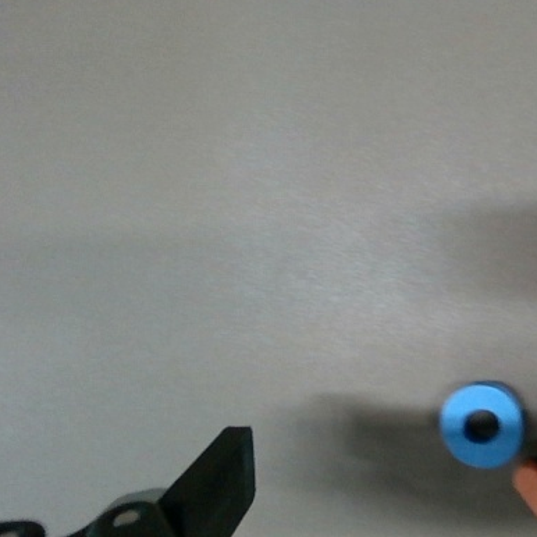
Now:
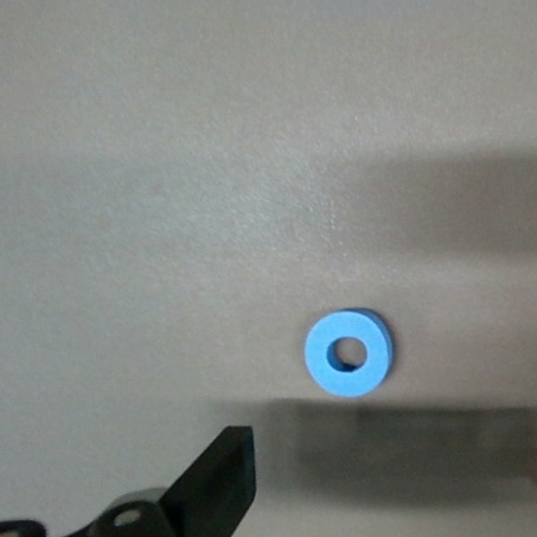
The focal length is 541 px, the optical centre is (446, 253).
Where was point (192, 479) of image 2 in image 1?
on the gripper
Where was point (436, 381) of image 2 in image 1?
out of view
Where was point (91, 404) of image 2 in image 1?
hidden
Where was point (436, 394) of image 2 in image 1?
out of view
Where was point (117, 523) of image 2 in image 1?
on the gripper
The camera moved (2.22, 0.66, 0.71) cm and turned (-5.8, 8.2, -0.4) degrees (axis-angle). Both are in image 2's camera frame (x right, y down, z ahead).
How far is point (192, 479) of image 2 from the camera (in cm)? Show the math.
In image 1: it moves with the camera, so can't triangulate
Estimated depth ≈ 12.1 cm
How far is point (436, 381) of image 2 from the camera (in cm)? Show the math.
In image 1: out of view, so can't triangulate
Estimated depth ≈ 16.4 cm
